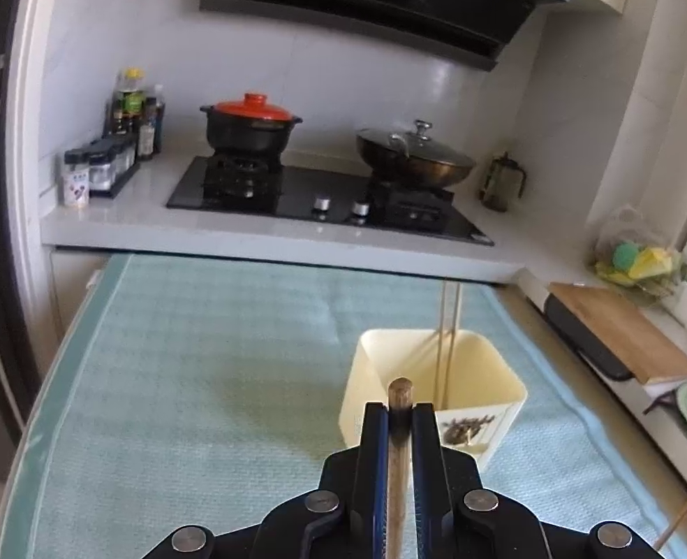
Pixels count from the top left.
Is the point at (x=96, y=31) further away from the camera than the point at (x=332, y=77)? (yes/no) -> No
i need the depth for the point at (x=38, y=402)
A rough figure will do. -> I'd estimate 40 cm.
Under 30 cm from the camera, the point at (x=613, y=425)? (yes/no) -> No
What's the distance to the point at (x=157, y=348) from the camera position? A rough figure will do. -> I'd estimate 54 cm.
